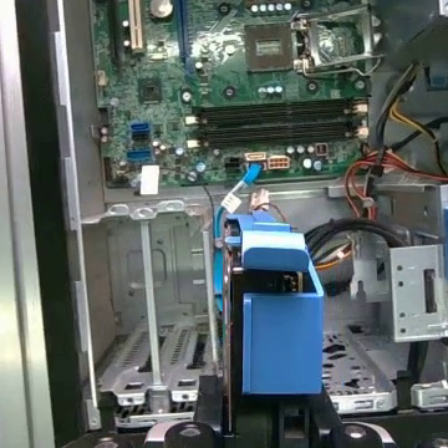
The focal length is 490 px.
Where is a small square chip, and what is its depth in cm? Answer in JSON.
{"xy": [270, 51], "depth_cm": 44.0}
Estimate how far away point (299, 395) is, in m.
0.126
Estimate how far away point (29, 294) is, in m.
0.471
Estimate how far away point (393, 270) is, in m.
0.306
